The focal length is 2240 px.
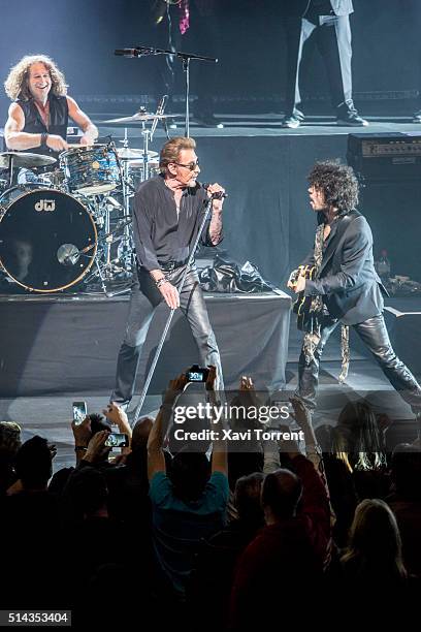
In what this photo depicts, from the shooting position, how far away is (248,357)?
17406mm

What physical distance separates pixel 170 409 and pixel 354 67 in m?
13.7

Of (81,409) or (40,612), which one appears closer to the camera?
(40,612)

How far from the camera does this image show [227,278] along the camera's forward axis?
58.0ft

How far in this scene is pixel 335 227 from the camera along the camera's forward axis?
15.6 metres

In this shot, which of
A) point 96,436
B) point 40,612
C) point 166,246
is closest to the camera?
point 40,612

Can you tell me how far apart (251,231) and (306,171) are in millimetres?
740

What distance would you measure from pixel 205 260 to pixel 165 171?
13.3 ft

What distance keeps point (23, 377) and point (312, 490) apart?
9.56 meters

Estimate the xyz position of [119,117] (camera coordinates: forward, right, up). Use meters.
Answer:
(21.28, -0.87, 1.89)

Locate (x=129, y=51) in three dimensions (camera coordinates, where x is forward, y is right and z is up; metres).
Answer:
(16.84, -0.61, 1.99)

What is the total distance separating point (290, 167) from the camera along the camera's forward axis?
65.7 ft

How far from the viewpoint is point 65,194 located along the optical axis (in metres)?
17.0

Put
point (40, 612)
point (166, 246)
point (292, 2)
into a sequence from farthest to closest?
1. point (292, 2)
2. point (166, 246)
3. point (40, 612)

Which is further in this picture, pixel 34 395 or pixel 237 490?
pixel 34 395

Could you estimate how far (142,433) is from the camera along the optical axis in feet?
30.0

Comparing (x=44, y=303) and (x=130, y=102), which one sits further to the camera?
(x=130, y=102)

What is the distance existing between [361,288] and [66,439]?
2334 mm

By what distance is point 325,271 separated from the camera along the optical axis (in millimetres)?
15945

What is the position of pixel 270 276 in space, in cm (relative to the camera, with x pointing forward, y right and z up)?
(2045, 55, 36)

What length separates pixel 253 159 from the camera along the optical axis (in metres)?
20.0

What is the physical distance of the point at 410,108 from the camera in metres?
22.3

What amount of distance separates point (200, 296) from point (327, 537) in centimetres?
816
